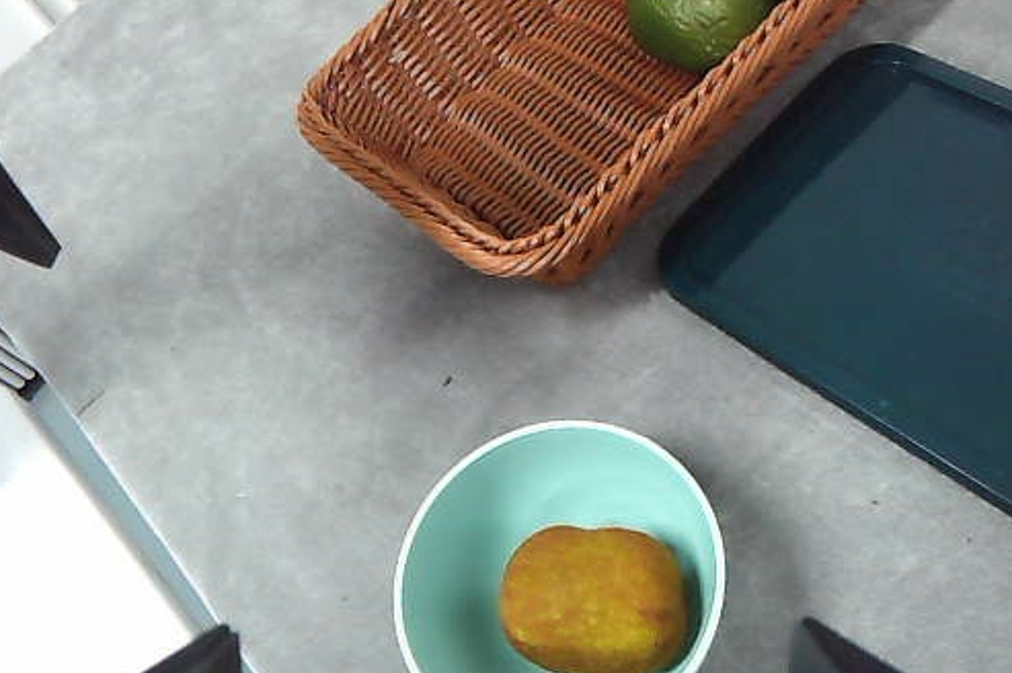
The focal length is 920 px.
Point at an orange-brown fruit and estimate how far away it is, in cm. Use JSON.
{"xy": [596, 600], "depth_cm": 32.5}
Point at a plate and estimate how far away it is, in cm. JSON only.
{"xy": [930, 267], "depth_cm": 38.7}
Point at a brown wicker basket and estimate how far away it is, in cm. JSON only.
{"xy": [499, 103], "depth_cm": 50.2}
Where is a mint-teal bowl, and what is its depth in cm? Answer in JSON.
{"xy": [454, 604], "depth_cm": 36.4}
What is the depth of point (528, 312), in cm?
44.6
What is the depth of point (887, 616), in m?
0.336
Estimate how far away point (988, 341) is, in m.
0.365
